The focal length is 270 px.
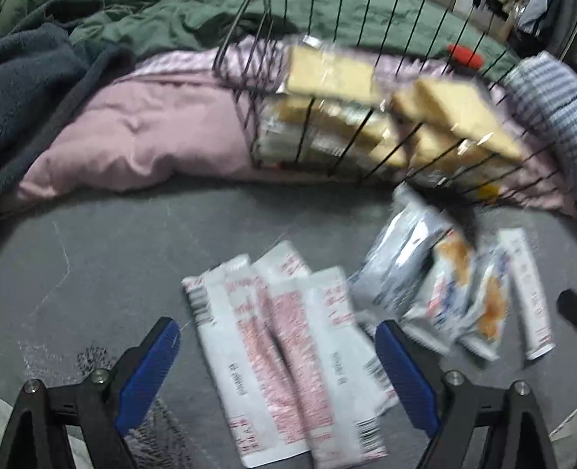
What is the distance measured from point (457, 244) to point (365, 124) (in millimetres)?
113

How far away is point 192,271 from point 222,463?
0.141 m

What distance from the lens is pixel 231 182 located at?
216 millimetres

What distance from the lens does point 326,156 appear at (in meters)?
0.198

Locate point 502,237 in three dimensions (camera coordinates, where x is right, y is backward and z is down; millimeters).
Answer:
(214, -204, 1)

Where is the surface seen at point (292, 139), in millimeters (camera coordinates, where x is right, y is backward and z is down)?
(3, -184, -68)

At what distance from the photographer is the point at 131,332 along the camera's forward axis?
0.158 metres

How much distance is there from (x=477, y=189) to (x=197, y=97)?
290 mm

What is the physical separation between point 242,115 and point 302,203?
4.03 inches

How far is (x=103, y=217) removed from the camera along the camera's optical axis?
20.0cm

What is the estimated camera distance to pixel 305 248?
201 millimetres

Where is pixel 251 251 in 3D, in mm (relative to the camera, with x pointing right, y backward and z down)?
(-27, -194, 13)

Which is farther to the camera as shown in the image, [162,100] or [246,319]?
[162,100]

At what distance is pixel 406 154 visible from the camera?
0.650 ft

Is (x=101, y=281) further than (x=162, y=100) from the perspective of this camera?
No

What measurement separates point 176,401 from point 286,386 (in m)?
0.076

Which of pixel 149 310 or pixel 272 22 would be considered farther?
pixel 272 22

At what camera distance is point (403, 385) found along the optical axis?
0.078 meters

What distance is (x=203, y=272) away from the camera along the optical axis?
0.595ft

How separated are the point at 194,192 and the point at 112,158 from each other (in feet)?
0.289

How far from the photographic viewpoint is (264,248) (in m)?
0.196
